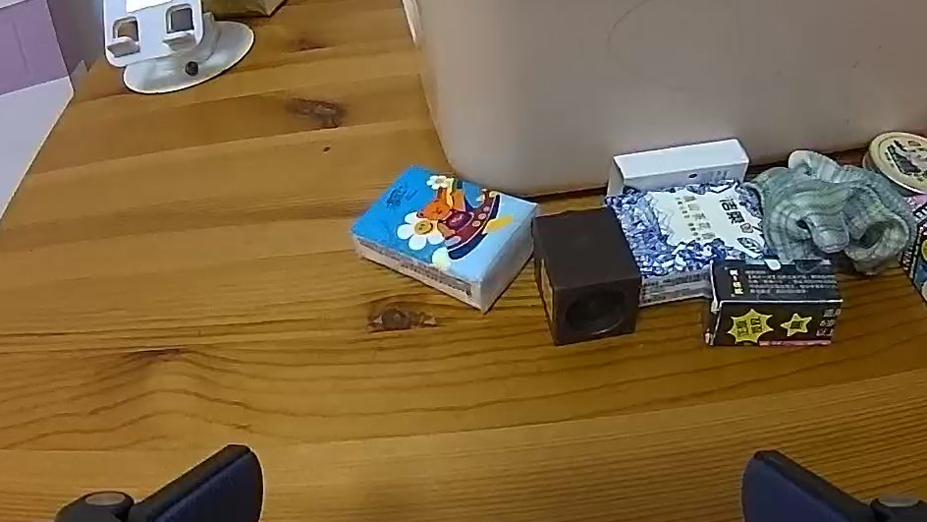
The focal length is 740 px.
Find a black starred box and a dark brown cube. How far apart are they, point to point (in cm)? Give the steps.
Black starred box: pixel (772, 302), depth ≈ 25.7 cm
Dark brown cube: pixel (585, 277), depth ≈ 25.8 cm
Difference across the image ≈ 7.0 cm
Depth difference = 25.8 - 25.7 = 0.1 cm
Straight-line distance = √(difference across the image² + depth difference²) = √(7.0² + 0.1²) = 7.0 cm
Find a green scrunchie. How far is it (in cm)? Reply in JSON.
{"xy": [834, 218], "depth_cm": 25.9}
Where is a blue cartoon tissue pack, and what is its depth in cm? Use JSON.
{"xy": [446, 235], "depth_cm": 28.8}
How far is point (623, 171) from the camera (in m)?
0.300
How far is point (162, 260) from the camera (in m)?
0.320
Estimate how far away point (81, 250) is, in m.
0.328
